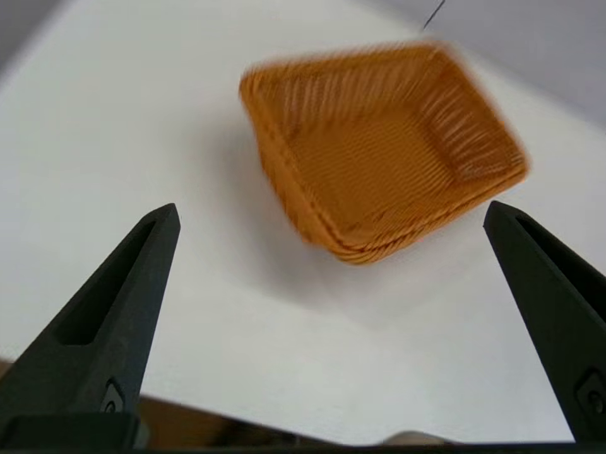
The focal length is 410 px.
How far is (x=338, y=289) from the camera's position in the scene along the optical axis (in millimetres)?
397

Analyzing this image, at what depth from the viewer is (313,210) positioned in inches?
12.57

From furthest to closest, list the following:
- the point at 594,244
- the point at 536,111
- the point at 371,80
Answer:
the point at 536,111, the point at 594,244, the point at 371,80

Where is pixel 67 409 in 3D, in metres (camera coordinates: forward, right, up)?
(0.061, -0.035, -0.028)

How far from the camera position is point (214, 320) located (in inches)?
13.45

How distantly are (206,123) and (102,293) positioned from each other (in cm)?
35.0

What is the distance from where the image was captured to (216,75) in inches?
17.23

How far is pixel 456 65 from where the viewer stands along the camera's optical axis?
0.468 meters

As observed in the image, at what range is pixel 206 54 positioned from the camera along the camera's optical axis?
443 millimetres

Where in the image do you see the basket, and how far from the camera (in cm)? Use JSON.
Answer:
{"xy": [381, 148], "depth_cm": 48.9}

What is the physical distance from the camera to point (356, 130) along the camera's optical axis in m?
0.484

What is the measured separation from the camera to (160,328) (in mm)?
323

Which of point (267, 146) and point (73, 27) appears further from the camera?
point (73, 27)

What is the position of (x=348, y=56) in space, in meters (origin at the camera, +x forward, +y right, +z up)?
(0.399, 0.044, 0.167)

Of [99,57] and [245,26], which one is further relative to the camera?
[245,26]

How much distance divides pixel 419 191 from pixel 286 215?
177mm

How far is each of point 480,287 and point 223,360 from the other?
30.7cm

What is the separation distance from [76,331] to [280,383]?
288mm
